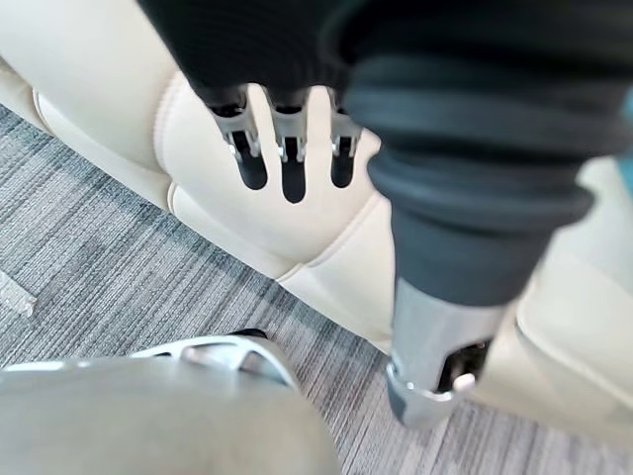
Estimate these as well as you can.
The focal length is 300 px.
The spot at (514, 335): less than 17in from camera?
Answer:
yes
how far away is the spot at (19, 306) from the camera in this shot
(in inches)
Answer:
18.0
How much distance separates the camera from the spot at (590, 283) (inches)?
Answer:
10.4
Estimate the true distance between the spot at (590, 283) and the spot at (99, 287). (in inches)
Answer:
25.8
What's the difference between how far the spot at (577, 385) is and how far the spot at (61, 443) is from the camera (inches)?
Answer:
5.7
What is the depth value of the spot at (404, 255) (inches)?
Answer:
2.7
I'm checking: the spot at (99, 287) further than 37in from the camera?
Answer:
no
